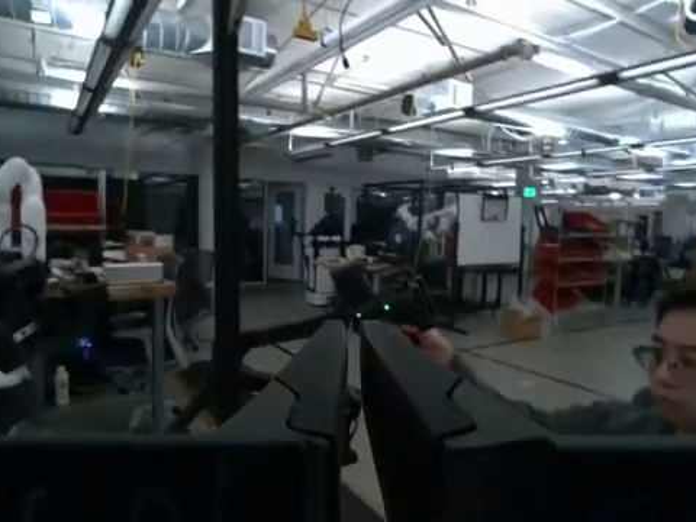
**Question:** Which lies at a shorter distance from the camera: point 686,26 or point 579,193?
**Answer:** Point 686,26

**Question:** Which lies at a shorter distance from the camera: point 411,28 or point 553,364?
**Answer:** Point 411,28

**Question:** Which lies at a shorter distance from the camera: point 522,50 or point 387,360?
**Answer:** Point 387,360

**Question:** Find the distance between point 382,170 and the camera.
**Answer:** 5.36 m

